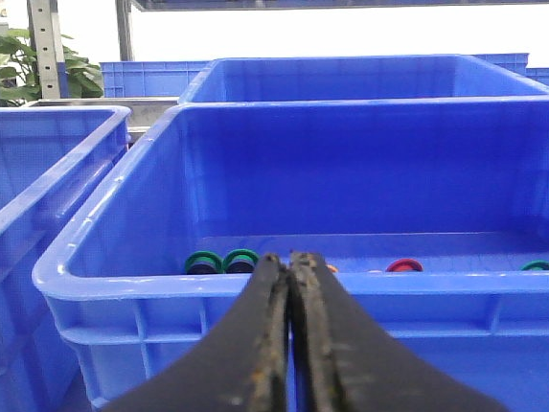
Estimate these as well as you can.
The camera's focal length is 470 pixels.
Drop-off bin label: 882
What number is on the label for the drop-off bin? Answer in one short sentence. The drop-off bin is labelled 882.
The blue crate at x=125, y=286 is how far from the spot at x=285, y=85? Best guess: 25.3 inches.
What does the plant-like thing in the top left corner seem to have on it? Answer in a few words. Green leaves
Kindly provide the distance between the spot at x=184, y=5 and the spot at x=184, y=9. ~0.6 inches
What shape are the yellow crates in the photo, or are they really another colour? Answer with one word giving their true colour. Blue
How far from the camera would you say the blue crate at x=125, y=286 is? Around 8.5 inches.
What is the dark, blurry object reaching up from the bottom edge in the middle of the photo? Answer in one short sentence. It looks like the fingers of the gripper.
